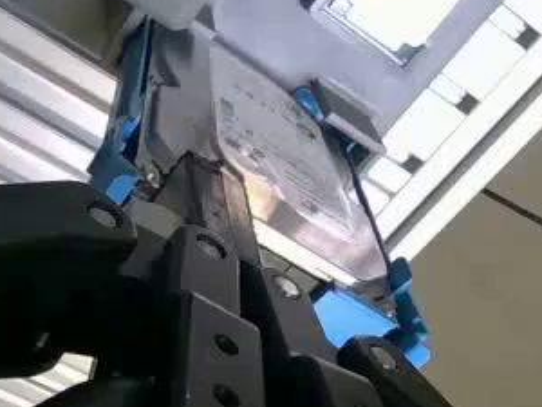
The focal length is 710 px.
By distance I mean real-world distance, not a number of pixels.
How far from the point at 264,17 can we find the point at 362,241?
0.418 feet

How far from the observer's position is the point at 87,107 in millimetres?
343

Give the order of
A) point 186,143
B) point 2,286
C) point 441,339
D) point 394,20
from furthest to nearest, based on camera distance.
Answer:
point 441,339 → point 394,20 → point 186,143 → point 2,286

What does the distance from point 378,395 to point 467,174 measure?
305mm

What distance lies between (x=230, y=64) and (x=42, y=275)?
229mm

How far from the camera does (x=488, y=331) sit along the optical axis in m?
1.538

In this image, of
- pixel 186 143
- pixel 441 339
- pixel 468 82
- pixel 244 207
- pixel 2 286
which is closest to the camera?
pixel 2 286

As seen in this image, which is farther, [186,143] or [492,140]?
[492,140]

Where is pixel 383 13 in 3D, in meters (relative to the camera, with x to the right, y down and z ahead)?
(0.047, -0.081, 0.318)

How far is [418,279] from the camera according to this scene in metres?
1.445

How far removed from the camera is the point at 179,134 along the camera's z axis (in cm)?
21.7

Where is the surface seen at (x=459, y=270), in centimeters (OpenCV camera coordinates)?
(36.5, 13.3, 144.6)

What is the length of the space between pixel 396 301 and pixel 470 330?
1.364m

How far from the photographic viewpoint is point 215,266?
0.363ft

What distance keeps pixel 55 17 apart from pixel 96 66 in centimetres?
3.0

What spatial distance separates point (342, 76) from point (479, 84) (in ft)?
0.232

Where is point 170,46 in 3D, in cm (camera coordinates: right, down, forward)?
(-3.9, -6.1, 27.6)

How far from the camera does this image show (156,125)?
0.684ft

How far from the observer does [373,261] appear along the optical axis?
0.242 m

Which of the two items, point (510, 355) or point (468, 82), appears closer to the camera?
point (468, 82)

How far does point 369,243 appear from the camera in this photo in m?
0.252

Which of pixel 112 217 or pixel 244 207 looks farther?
pixel 244 207

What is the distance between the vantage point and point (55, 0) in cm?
31.3
